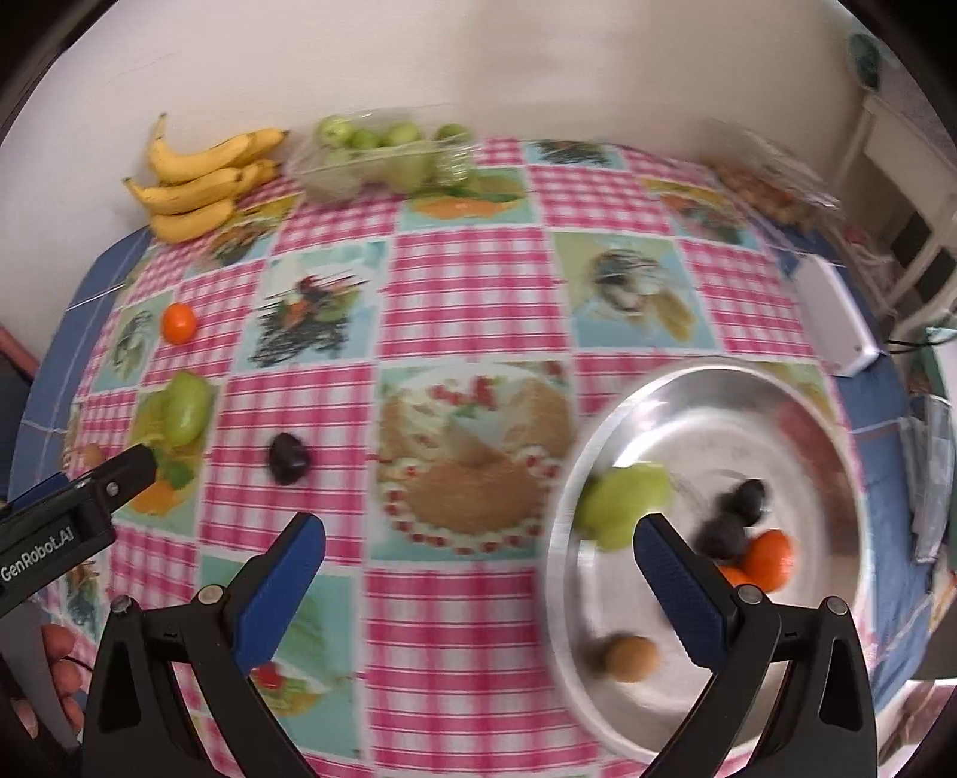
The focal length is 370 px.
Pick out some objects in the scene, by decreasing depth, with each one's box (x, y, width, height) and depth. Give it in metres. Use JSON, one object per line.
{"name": "green apple", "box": [349, 129, 31, 21], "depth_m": 0.307}
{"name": "green apple", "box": [382, 121, 40, 26], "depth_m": 0.303}
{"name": "green apple", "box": [434, 123, 37, 18], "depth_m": 0.299}
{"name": "green apple", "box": [315, 115, 39, 33], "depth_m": 0.279}
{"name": "green apple", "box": [385, 154, 48, 41], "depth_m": 0.273}
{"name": "clear plastic fruit container", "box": [287, 106, 189, 98], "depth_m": 0.251}
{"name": "round metal tray", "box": [542, 358, 320, 404], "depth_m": 0.196}
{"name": "green pear", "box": [163, 370, 52, 78], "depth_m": 0.194}
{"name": "green apple", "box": [575, 462, 97, 89], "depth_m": 0.153}

